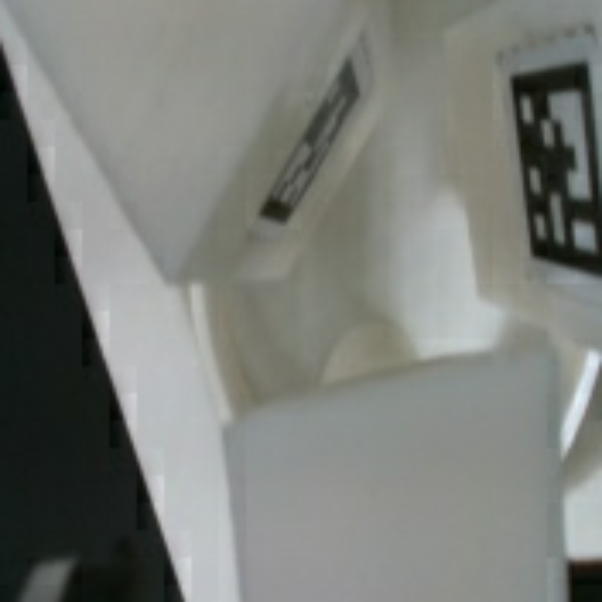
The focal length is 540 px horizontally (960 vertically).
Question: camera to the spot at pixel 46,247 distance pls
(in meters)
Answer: 0.157 meters.

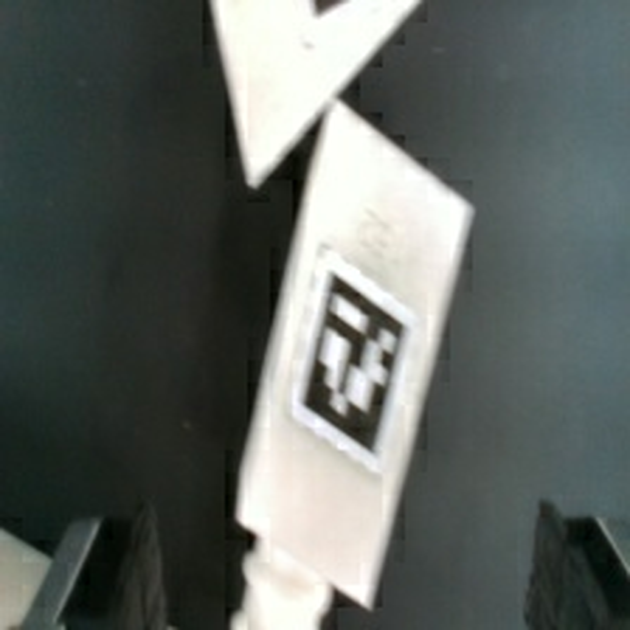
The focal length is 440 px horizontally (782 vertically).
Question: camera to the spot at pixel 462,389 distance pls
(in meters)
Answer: 0.145 meters.

